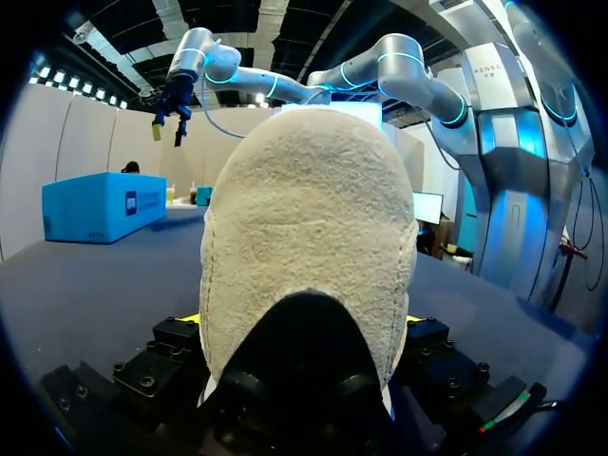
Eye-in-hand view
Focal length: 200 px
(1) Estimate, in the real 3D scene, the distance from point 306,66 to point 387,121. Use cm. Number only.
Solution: 226.3
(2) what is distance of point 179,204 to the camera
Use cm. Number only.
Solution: 157.3
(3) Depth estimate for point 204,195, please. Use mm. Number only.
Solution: 1541
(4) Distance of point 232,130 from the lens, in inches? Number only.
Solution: 82.4
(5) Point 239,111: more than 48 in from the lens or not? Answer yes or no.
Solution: Yes.
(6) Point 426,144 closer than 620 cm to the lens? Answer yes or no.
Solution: Yes.
